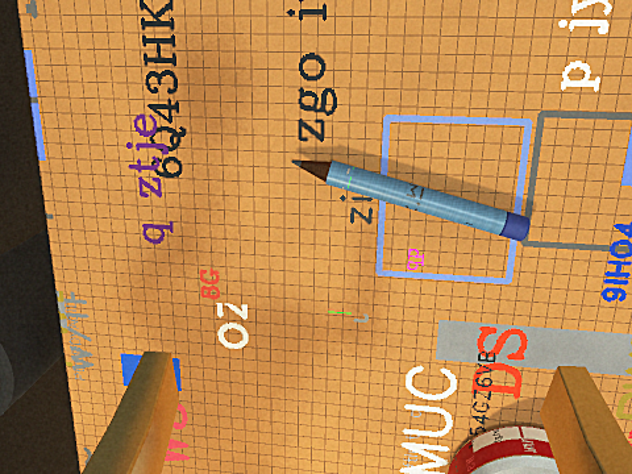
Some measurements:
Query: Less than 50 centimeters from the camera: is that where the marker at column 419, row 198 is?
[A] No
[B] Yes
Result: [B]
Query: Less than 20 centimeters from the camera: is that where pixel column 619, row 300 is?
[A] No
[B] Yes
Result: [A]
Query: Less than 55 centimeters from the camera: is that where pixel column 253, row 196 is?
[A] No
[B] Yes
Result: [B]
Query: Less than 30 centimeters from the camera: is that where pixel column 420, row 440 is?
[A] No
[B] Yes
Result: [A]
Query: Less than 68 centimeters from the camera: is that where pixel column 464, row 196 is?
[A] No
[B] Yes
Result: [B]
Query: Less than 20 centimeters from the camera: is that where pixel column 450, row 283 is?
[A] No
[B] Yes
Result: [A]
